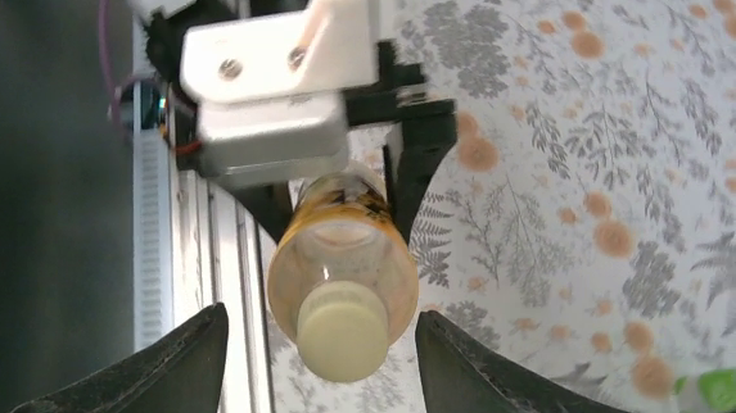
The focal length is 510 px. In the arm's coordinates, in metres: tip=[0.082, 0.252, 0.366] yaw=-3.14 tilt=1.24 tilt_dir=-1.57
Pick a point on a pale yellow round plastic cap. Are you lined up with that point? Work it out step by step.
Pale yellow round plastic cap: pixel (343, 317)
Going straight down, the gripper lands at: (321, 327)
Gap right in the picture ≈ 0.007 m
Gap up in the picture ≈ 0.003 m
Picture right, in the arm's axes = (cos(yaw), sin(yaw)) = (cos(-3.14), sin(-3.14)) = (-1.000, -0.002)
Picture up, in the arm's axes = (-sin(yaw), cos(yaw)) = (0.002, -1.000)
Move = gap right × picture right + gap up × picture up = 0.007 × (-1.000, -0.002) + 0.003 × (0.002, -1.000) = (-0.007, -0.003) m
Goal = tip + move = (0.082, 0.252) + (-0.007, -0.003) = (0.075, 0.249) m
Distance to move = √((-0.007)² + (-0.003)²) = 0.008 m
Lined up (within 0.02 m)? 0.008 < 0.02, so yes
